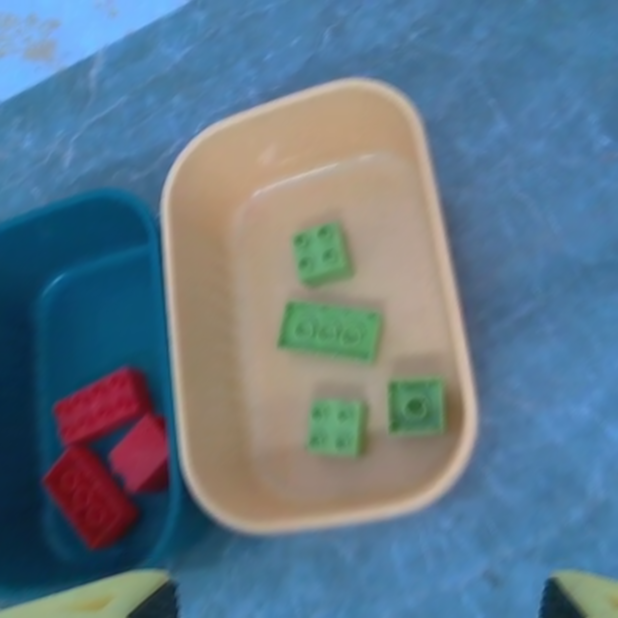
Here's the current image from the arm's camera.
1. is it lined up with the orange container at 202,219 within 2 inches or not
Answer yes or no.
no
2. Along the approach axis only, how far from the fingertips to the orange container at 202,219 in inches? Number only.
13.0
